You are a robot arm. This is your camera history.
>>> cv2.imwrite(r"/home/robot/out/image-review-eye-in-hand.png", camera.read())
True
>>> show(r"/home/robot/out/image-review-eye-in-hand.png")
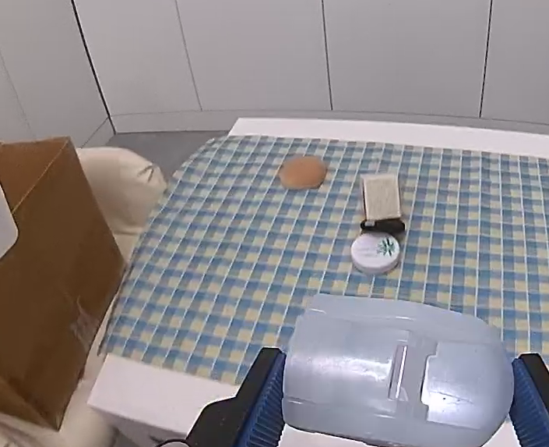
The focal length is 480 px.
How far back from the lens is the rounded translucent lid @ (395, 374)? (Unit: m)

0.11 metres

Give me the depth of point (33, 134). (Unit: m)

1.44 metres

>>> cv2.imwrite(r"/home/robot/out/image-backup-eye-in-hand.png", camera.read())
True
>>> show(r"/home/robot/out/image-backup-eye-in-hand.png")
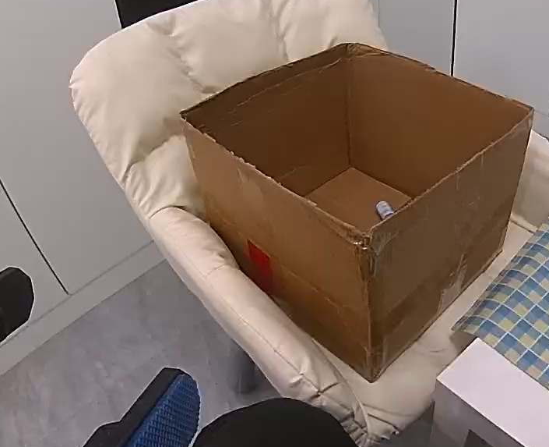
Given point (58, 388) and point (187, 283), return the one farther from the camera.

point (58, 388)

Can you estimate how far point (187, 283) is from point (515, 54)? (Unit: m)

1.37 metres

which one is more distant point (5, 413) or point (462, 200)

point (5, 413)

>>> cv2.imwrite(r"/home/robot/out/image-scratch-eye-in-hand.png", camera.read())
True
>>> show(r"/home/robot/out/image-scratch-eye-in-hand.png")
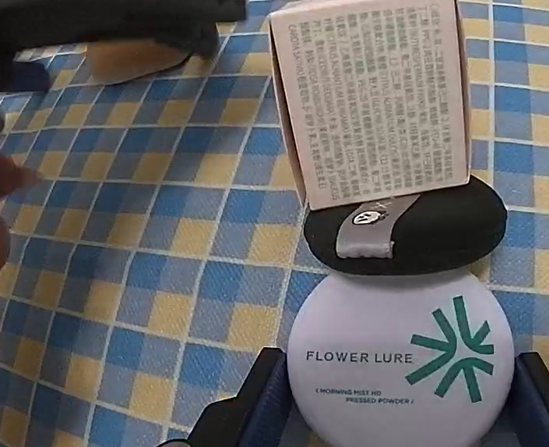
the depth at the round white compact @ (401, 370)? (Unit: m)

0.10 metres

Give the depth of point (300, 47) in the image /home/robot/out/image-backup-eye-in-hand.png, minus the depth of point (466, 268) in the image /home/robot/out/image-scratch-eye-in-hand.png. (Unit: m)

0.63 metres

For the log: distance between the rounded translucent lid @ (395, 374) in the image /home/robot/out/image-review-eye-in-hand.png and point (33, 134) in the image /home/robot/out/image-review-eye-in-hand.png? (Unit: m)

1.61 metres

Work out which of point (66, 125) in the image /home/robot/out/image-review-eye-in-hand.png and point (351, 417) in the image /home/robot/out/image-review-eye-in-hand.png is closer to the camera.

point (351, 417) in the image /home/robot/out/image-review-eye-in-hand.png

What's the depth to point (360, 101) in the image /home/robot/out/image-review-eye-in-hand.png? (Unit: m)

1.47 metres

